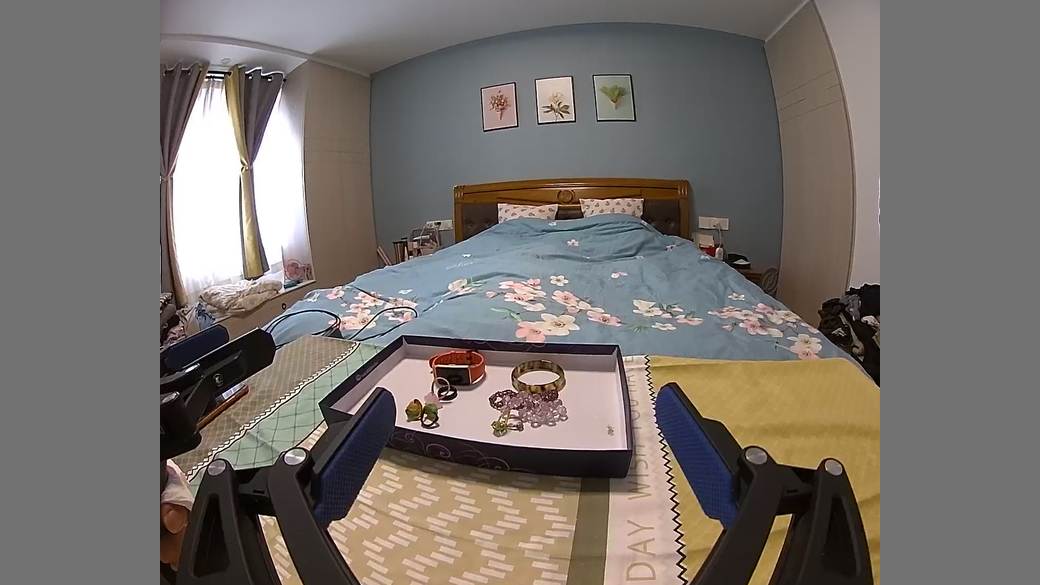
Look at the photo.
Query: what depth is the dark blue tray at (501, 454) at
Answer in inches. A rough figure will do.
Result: Approximately 9 in.
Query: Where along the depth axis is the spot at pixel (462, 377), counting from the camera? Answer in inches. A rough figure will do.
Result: Approximately 14 in.
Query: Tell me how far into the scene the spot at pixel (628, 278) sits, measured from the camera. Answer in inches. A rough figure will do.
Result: Approximately 45 in.
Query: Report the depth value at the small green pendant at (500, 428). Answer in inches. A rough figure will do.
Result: Approximately 11 in.
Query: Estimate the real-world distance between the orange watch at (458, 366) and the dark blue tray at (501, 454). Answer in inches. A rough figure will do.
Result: Approximately 6 in.
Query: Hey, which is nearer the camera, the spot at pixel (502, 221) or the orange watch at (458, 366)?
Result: The orange watch at (458, 366).
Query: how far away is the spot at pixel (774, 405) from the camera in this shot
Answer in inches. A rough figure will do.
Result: Approximately 10 in.
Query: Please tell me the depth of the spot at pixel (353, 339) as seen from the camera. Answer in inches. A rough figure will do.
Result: Approximately 30 in.
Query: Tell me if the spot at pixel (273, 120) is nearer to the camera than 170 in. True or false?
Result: True.
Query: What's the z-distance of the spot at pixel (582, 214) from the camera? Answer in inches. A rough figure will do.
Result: Approximately 86 in.
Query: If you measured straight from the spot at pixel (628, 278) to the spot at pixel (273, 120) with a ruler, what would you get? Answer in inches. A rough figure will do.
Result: Approximately 119 in.
